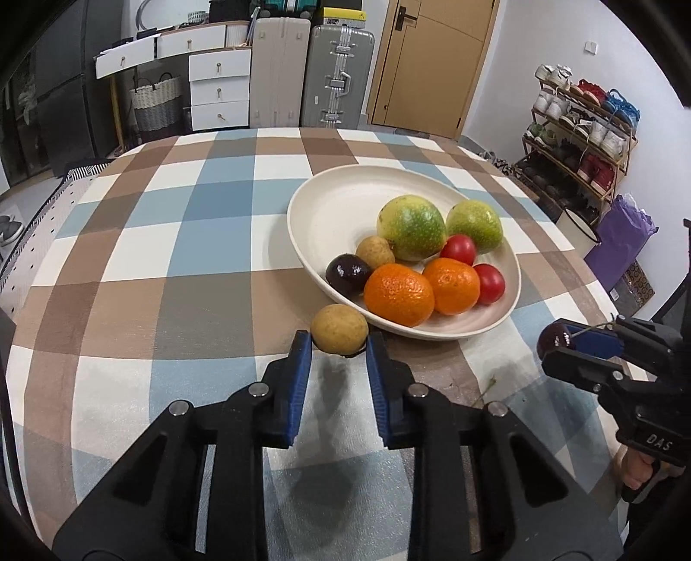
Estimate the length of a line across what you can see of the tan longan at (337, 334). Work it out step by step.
Actual size: about 2.6 cm
Edges: (331, 354), (346, 306)
Size in the image = sqrt((346 - 331)^2 + (354 - 306)^2) = 50 px
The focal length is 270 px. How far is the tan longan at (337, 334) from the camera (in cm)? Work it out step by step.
Depth = focal length * actual size / size in the image = 270 * 2.6 / 50 = 14.0 cm
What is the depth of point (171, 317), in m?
0.163
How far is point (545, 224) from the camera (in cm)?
36.3
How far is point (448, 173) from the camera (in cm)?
40.4
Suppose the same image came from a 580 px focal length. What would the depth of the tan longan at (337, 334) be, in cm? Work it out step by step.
Depth = focal length * actual size / size in the image = 580 * 2.6 / 50 = 30.2 cm
